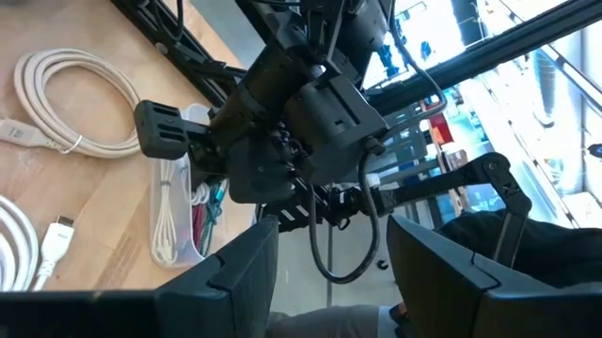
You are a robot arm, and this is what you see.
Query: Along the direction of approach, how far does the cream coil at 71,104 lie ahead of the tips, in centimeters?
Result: About 23.0 centimeters.
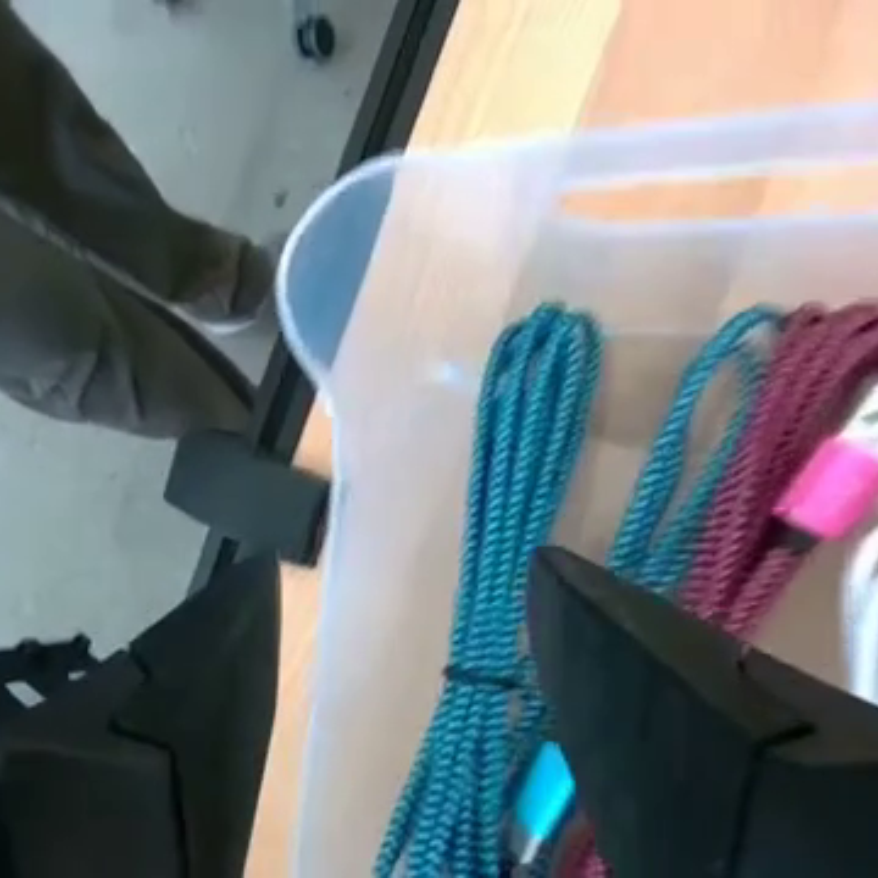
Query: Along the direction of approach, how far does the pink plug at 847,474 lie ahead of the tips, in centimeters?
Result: About 3.0 centimeters.
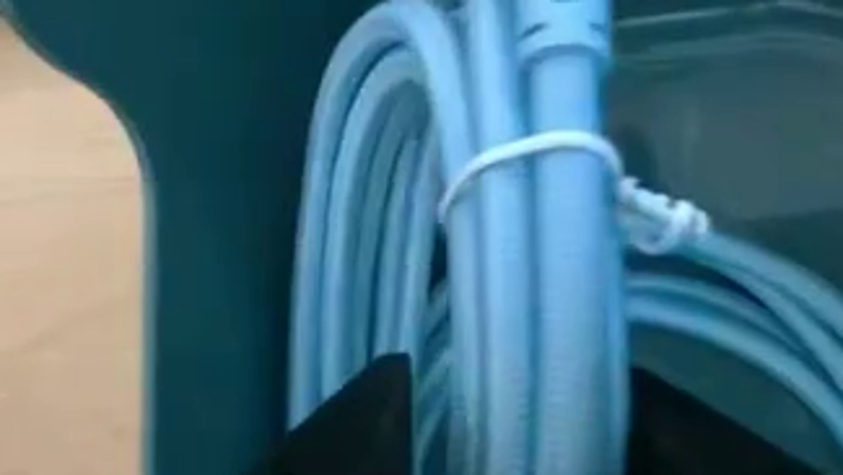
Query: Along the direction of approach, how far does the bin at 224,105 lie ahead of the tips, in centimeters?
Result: About 7.3 centimeters.
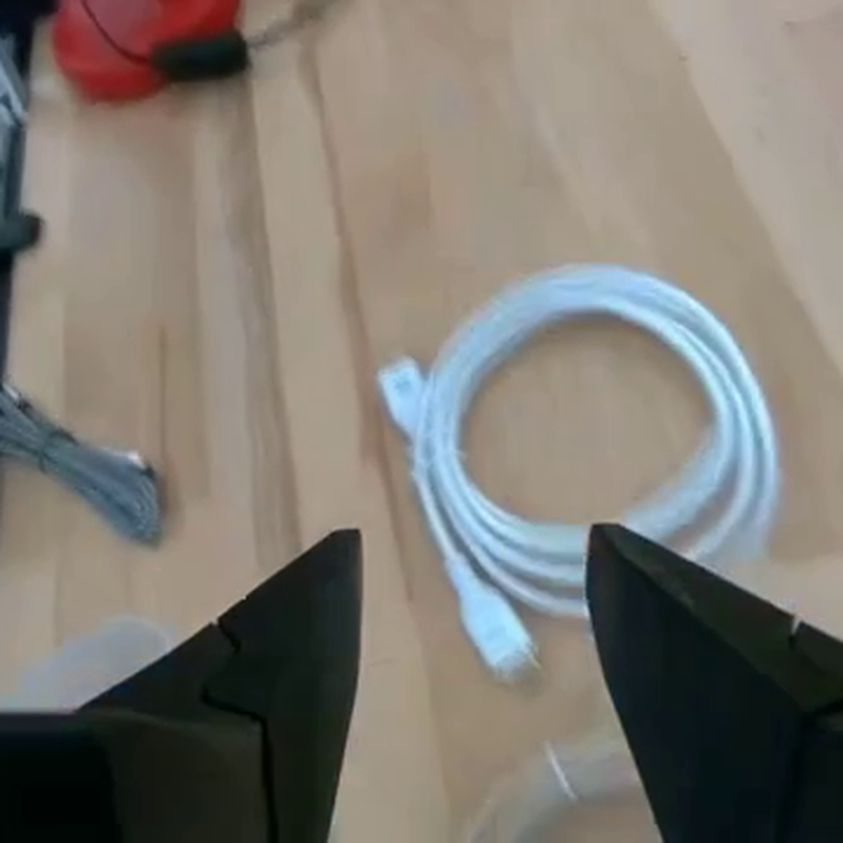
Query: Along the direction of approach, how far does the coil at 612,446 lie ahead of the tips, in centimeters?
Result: About 19.8 centimeters.
